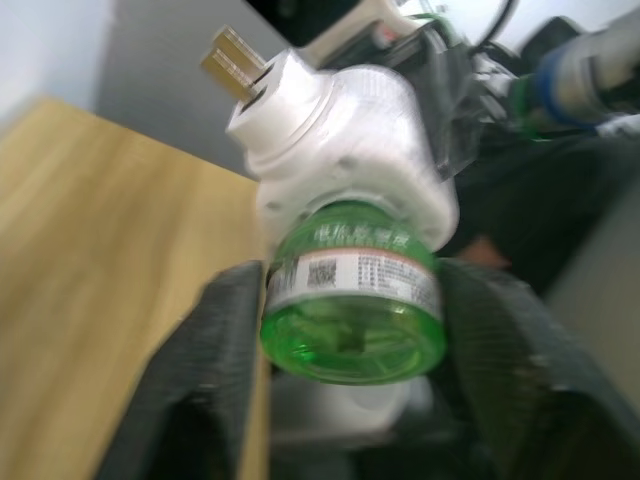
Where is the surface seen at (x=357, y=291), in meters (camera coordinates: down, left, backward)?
(0.010, -0.007, -0.074)

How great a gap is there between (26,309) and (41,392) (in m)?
0.063

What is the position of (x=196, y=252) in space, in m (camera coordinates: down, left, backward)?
(0.014, 0.121, -0.388)

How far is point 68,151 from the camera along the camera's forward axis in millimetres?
399

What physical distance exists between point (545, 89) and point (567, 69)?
17 mm

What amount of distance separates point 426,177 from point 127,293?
0.951 ft

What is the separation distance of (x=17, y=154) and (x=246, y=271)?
0.392 metres

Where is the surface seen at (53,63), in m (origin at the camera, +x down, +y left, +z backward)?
(-0.180, 0.275, -0.402)

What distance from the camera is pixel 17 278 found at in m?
0.283

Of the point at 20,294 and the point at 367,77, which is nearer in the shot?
the point at 367,77

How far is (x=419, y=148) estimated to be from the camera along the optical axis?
0.347 feet

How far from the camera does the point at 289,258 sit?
87mm

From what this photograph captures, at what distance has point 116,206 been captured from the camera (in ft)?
1.240

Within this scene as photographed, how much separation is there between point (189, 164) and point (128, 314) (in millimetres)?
231

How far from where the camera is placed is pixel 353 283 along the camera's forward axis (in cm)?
7.5

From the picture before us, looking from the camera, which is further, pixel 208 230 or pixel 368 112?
pixel 208 230

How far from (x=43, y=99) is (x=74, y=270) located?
0.220m

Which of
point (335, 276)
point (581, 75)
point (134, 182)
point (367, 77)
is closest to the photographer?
point (335, 276)

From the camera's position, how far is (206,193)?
1.510ft

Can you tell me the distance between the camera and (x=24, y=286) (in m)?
0.282

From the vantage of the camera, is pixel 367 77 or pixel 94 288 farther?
pixel 94 288

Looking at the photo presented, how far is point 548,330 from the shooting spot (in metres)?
0.065

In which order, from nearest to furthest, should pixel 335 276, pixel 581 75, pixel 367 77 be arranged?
1. pixel 335 276
2. pixel 367 77
3. pixel 581 75
